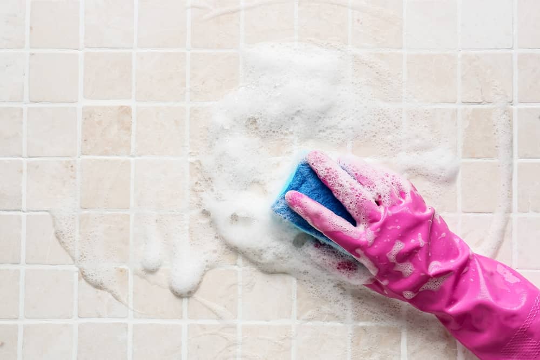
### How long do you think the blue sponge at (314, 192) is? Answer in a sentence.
The physical length of the blue sponge at (314, 192) comes to roughly 4 inches.

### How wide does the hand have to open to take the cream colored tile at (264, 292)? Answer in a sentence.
Side to side, the width of the cream colored tile at (264, 292) is about 2 inches.

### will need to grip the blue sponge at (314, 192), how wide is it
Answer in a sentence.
Width-wise, the blue sponge at (314, 192) comes in at 2 inches.

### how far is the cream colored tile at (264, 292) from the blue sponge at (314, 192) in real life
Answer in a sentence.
The cream colored tile at (264, 292) lies at a distance from the blue sponge at (314, 192) of about 5 inches.

